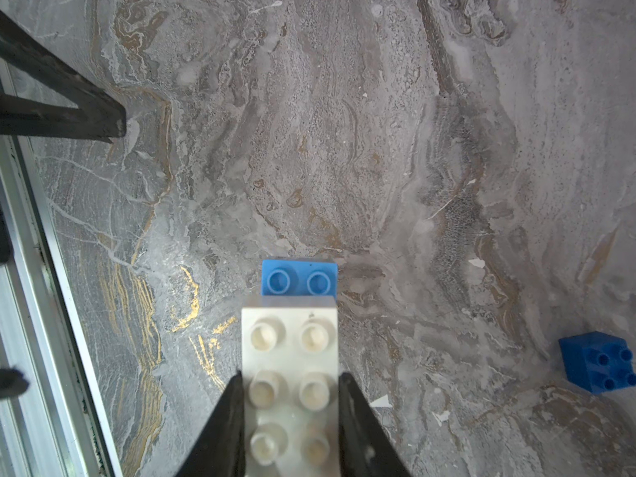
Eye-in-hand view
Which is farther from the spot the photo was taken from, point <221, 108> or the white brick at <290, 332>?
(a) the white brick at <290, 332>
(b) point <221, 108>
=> b
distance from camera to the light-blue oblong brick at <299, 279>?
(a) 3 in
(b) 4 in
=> b
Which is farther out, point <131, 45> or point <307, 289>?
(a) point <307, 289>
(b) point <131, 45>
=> b
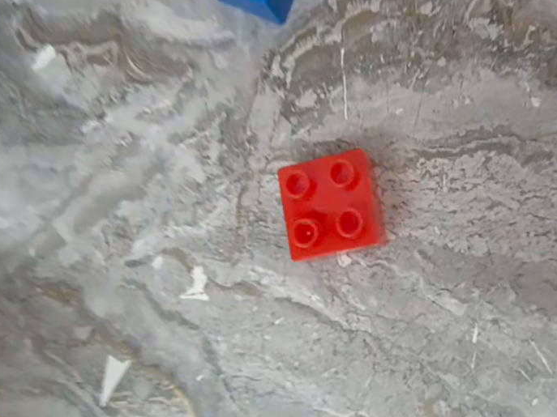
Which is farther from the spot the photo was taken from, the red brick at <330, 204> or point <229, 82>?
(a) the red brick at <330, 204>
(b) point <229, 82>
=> b
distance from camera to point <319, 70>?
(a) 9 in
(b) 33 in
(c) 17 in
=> a
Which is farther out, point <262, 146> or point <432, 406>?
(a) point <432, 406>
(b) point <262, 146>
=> b
